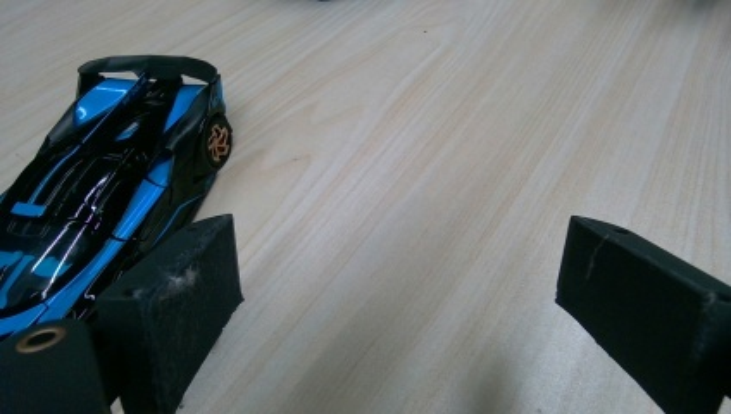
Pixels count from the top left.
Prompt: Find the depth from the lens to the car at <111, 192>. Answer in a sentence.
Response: In camera coordinates, the car at <111, 192> has a depth of 0.131 m.

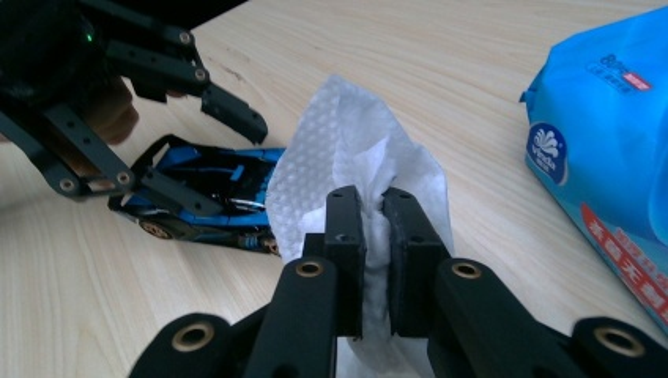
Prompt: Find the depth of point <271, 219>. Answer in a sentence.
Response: In camera coordinates, point <271, 219> has a depth of 0.131 m.

